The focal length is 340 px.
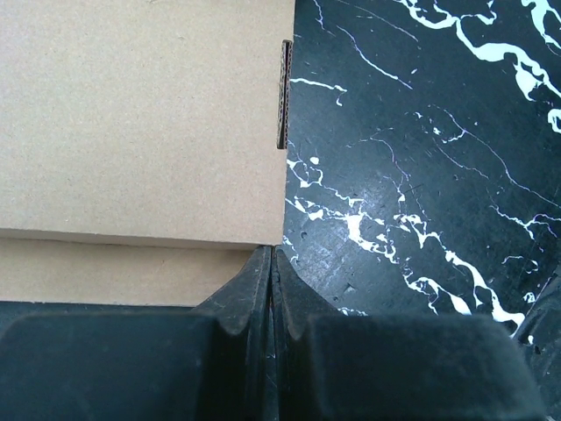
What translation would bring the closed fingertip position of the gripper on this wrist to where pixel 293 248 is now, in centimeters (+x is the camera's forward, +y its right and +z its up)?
(2.4, 1.1, 0.1)

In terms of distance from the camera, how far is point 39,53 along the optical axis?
13.6 cm

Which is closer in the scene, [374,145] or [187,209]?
[187,209]

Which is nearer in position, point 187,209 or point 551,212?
point 187,209

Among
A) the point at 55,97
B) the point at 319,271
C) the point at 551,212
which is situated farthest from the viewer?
the point at 551,212

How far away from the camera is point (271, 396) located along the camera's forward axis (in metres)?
0.166

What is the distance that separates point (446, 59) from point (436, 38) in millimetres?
14

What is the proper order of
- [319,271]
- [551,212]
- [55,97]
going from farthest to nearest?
[551,212]
[319,271]
[55,97]

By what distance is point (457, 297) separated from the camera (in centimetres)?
18.3

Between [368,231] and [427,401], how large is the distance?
15.5cm

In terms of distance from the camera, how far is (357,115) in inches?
7.32

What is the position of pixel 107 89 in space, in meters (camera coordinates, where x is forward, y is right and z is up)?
(0.138, -0.068, 0.050)

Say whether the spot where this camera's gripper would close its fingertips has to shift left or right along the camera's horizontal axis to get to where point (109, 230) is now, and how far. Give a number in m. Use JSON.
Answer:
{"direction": "left", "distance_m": 0.063}

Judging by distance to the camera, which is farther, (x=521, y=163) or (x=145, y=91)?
(x=521, y=163)

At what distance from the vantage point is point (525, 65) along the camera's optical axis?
0.204 meters

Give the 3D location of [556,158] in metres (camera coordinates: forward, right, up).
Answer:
(0.201, 0.167, 0.032)

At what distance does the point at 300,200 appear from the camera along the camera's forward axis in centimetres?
17.7

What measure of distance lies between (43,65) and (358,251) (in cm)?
16.3

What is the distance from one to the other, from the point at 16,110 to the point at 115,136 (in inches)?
1.53

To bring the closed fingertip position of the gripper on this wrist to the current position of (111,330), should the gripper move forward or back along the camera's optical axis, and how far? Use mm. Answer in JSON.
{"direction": "back", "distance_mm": 116}

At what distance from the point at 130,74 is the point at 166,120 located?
2.4cm

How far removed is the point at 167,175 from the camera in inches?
5.41

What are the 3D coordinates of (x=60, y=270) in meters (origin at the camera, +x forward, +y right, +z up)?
(0.153, -0.096, -0.026)

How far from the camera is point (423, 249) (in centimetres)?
18.3

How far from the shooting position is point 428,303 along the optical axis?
0.181 meters

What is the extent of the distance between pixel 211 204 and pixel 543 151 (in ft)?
0.644

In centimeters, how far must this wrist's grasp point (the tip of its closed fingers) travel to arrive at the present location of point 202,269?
3.4
